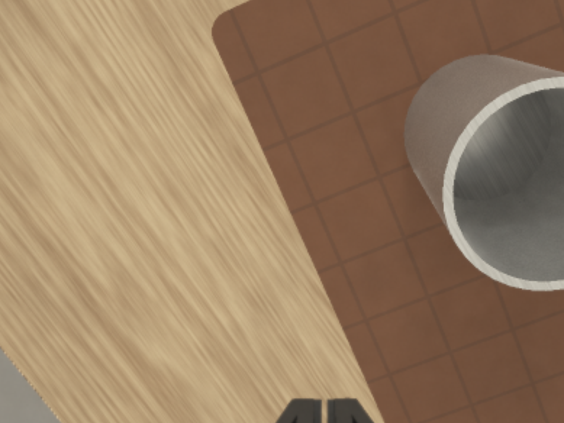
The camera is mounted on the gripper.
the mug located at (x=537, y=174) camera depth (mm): 307
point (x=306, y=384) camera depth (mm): 349
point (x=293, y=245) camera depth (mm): 330
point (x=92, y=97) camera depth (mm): 316
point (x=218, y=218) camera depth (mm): 328
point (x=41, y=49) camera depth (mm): 312
